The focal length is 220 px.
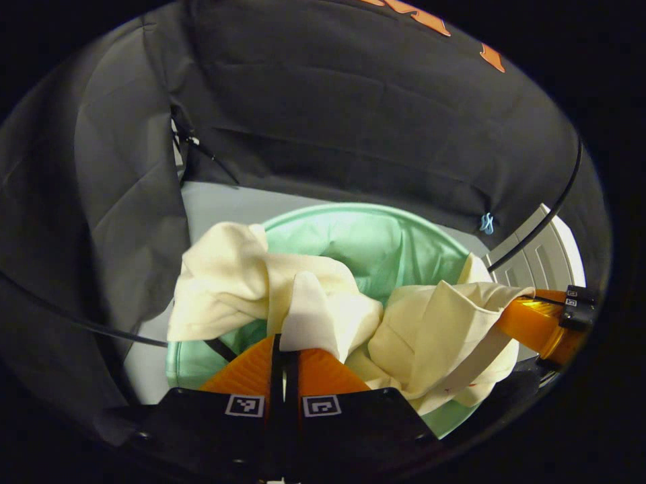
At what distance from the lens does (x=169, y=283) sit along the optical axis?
0.568 m

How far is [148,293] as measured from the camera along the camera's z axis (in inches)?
18.89

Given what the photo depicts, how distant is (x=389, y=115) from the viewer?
0.586 meters

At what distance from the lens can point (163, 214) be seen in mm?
526

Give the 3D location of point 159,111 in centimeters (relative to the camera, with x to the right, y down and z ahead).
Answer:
(-48.2, -48.2, 40.6)

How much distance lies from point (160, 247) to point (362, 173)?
0.793 metres

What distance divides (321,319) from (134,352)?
669mm

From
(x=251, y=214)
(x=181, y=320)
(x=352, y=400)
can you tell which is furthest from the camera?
(x=251, y=214)

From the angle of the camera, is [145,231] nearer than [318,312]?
No

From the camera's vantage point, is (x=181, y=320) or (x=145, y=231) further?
(x=145, y=231)

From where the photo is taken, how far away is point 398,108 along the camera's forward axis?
555 mm

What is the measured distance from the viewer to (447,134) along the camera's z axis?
62.0cm

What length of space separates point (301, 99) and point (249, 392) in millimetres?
746

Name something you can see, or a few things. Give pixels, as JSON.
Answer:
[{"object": "cream-coloured garment", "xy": [286, 296]}]

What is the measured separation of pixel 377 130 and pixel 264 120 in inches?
15.33

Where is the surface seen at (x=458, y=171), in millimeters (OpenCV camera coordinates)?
(603, -336, 751)

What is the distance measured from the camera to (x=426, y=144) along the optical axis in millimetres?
674

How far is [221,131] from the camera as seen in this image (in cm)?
61.0
